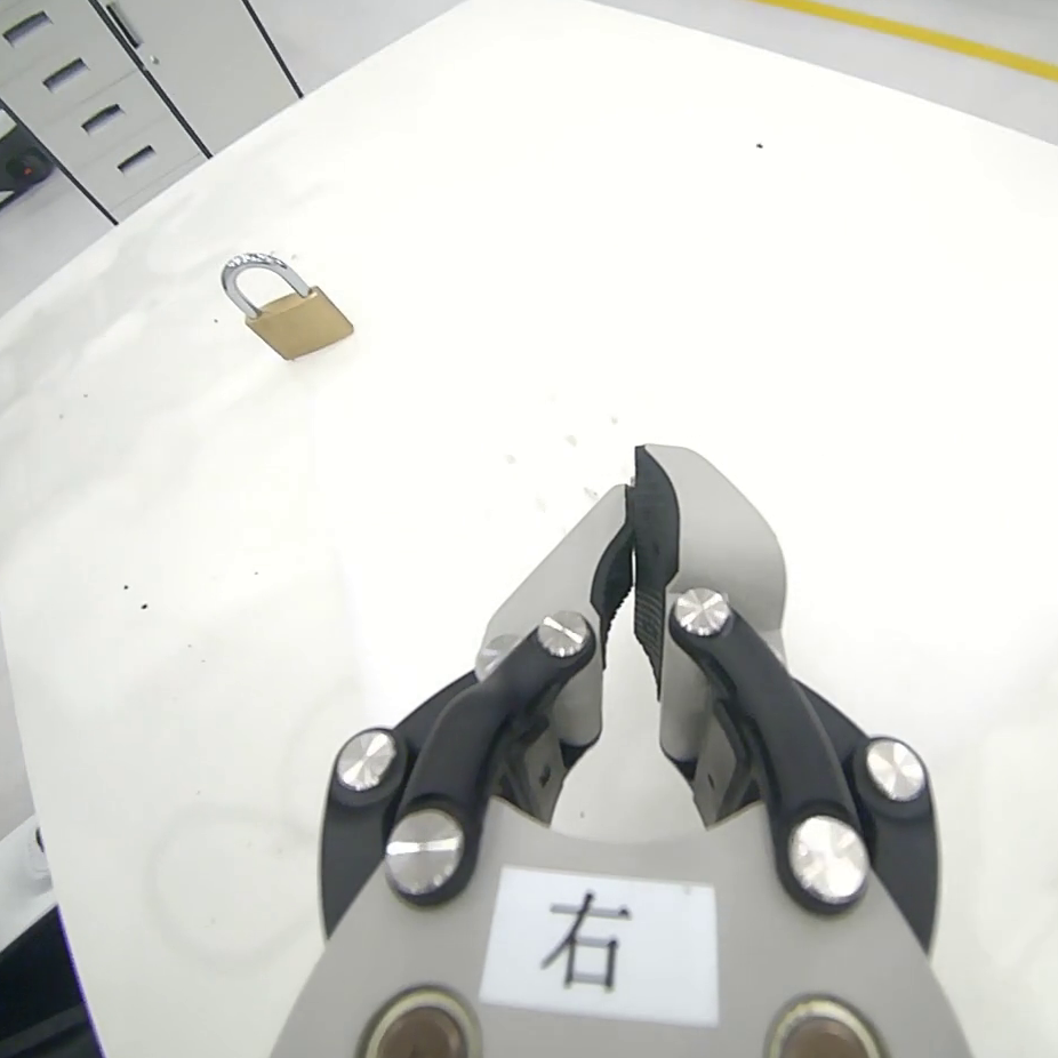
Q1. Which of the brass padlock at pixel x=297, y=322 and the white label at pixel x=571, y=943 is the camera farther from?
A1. I think the brass padlock.

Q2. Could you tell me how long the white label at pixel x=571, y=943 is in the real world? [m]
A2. 0.022 m end to end.

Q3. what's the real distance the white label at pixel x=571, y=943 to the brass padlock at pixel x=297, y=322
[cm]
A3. Just about 33.0 cm.

